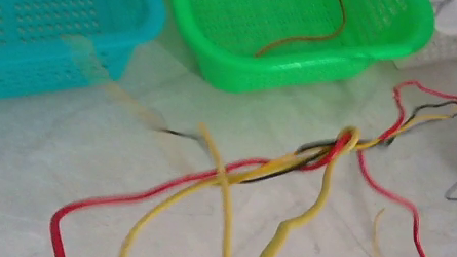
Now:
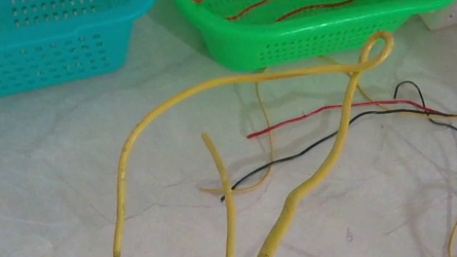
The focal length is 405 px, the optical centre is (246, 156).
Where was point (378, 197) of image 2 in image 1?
[344, 216]
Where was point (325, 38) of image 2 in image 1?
[307, 71]
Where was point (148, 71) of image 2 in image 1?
[143, 85]
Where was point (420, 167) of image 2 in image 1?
[382, 190]
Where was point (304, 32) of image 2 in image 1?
[291, 67]
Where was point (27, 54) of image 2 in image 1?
[38, 65]
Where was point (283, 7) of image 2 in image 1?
[271, 37]
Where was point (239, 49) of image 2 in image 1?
[231, 75]
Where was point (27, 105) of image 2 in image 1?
[27, 108]
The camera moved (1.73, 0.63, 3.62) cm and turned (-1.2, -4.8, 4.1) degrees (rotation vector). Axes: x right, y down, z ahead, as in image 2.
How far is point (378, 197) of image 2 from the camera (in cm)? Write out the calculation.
In image 1: (344, 216)
Lens distortion: small
Without the rotation = (344, 216) rotated by (1.2, 4.8, -4.1) degrees = (384, 200)
Shift in x = 384 - 378 = 6 px, too small to triangulate
Depth ≈ 35.5 cm
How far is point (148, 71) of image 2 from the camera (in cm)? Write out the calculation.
In image 1: (143, 85)
Lens distortion: small
Without the rotation = (143, 85) rotated by (1.2, 4.8, -4.1) degrees = (173, 84)
Shift in x = 173 - 148 = 25 px
Pixels from centre = 173 - 246 = -73 px
Depth = (focal length * move right - pixels from centre * move ahead) / shift = (405 * 1.73 - (-73) * 3.62) / 25 = (700.65 - (-264.26)) / 25 = 964.91 / 25 = 38.6 cm
